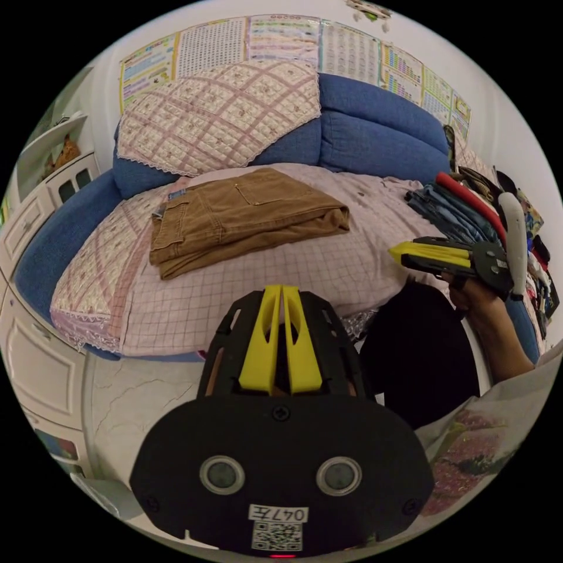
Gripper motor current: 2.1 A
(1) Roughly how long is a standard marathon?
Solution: A standard marathon is about 42.2 kilometres, or 26.2 miles, long.
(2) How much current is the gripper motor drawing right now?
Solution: 2.1 A
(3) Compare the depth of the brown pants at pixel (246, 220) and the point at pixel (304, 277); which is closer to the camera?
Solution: The point at pixel (304, 277).
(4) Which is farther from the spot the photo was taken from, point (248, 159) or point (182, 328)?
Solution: Point (248, 159).
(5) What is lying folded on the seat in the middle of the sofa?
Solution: A pair of brown pants
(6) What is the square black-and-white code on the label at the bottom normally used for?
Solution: A QR code is normally scanned with a camera to read stored information, such as an ID or a link.
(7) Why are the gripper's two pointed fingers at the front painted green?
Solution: They aren't green; the gripper's pointed fingers are yellow.
